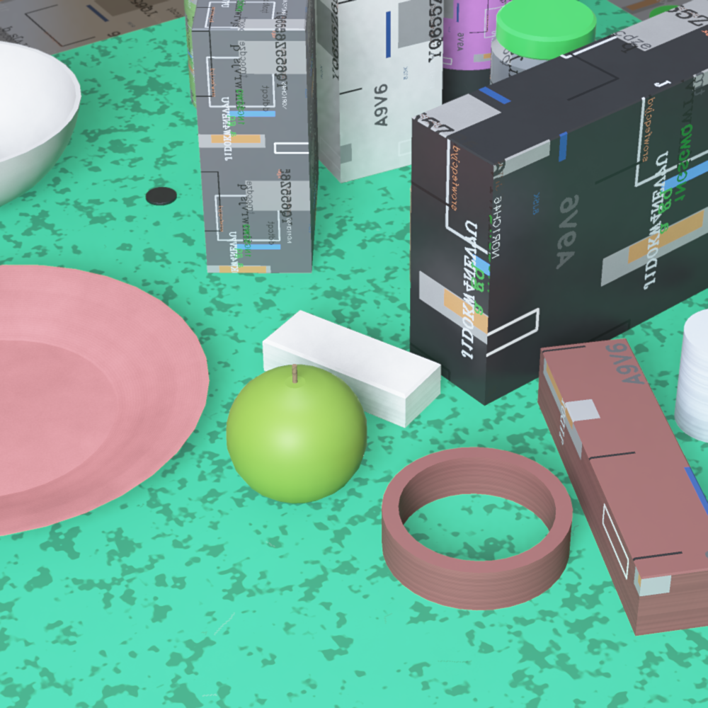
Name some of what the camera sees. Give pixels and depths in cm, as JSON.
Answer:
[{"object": "box", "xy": [257, 133], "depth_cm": 107.7}]

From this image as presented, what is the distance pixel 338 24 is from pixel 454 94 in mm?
139

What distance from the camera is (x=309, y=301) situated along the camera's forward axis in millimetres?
1110

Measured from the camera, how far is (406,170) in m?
1.227

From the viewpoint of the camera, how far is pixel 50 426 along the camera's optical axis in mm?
1013

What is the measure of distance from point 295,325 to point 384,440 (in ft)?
0.295

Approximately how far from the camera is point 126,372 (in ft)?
3.429

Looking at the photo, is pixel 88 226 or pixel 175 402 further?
pixel 88 226

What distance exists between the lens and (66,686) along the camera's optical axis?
2.849ft

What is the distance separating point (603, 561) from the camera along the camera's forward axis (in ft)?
3.055

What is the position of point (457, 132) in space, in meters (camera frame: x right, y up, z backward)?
(0.052, 0.112, -0.966)

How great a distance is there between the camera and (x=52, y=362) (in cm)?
105.9

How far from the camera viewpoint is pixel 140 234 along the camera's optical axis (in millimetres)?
1169

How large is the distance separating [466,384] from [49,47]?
7.958 ft

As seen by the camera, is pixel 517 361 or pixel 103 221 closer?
pixel 517 361

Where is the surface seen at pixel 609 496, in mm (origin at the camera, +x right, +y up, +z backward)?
(121, -68, -913)

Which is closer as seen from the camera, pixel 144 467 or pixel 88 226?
pixel 144 467

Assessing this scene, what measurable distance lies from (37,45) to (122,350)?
7.782ft
